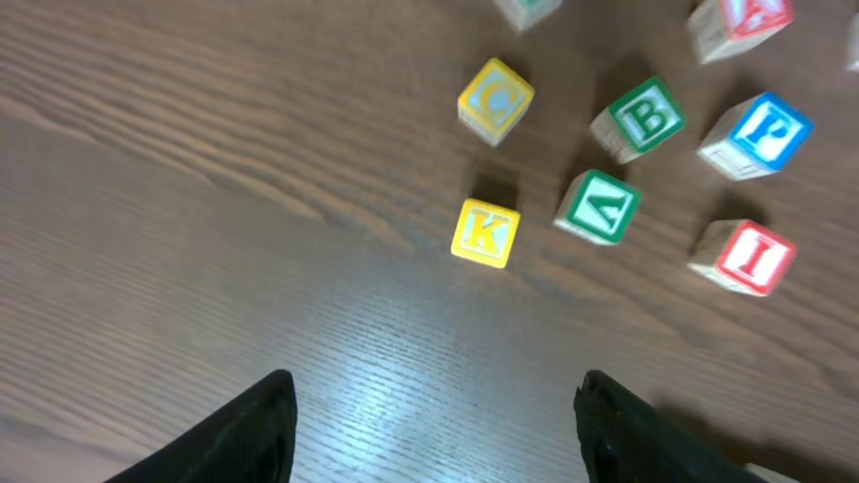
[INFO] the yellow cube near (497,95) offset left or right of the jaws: Right 34 mm.
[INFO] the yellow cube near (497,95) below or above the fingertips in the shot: Above.
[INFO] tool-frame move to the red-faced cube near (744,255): Right 158 mm, down 30 mm and forward 123 mm.
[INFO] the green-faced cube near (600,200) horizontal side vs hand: Right.
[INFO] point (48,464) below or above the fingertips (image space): Below.
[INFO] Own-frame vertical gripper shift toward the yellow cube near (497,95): Up.
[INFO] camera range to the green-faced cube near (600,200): 224 mm.
